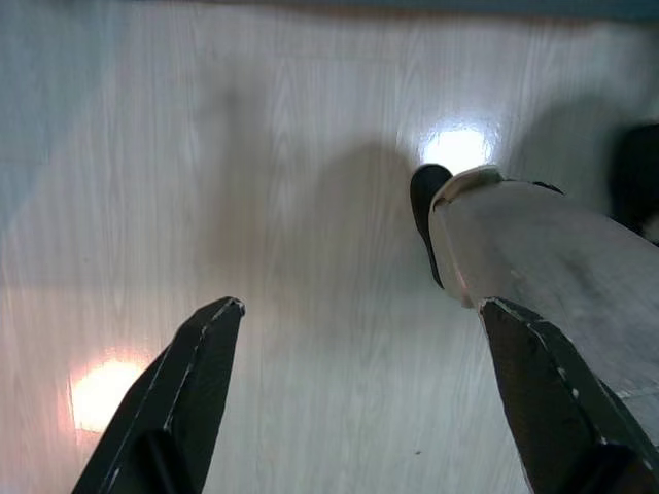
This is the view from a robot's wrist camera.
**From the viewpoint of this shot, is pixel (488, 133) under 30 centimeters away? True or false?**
False.

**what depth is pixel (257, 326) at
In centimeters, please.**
68.4 centimeters.

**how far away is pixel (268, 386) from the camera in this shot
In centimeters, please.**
71.9 centimeters.

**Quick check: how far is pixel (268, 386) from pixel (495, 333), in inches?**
26.3 inches.

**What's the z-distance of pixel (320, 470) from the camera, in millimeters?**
739 millimeters.

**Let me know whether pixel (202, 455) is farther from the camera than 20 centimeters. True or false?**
False.

